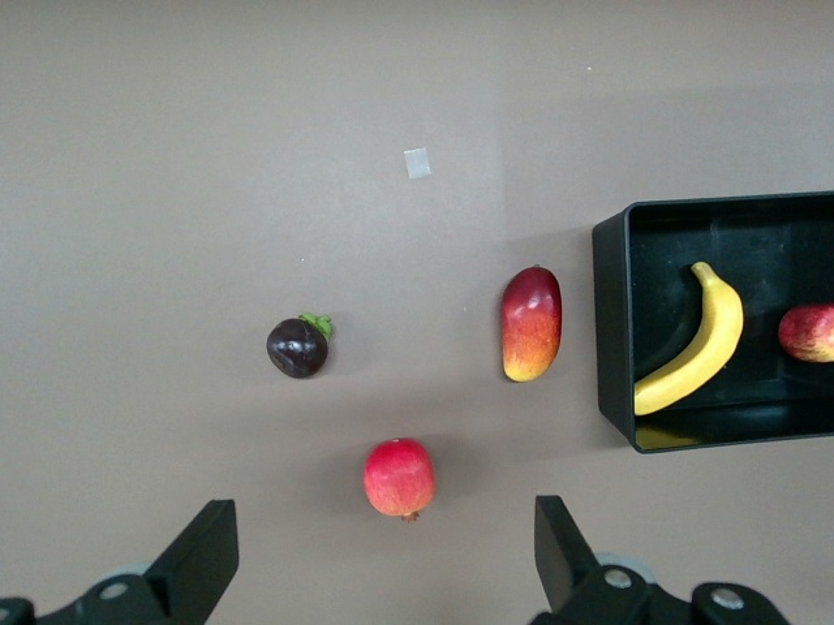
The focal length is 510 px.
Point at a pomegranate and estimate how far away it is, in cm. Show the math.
Pixel: (399, 475)
Opposite edges: (399, 439), (399, 516)
Apparent span = 516 - 439 = 77 px
True span ≈ 7.6 cm
Distance = focal length · true span / apparent span = 510 · 7.6 / 77 = 50.3 cm
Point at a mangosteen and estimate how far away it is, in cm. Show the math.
Pixel: (299, 347)
Opposite edges: (299, 315), (299, 378)
Apparent span = 378 - 315 = 63 px
True span ≈ 6.3 cm
Distance = focal length · true span / apparent span = 510 · 6.3 / 63 = 51.0 cm
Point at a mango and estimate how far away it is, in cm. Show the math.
Pixel: (532, 323)
Opposite edges: (530, 268), (530, 380)
Apparent span = 380 - 268 = 112 px
True span ≈ 11.8 cm
Distance = focal length · true span / apparent span = 510 · 11.8 / 112 = 53.7 cm
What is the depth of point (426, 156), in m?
0.543
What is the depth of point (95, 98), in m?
0.517
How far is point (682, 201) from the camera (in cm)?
45.6
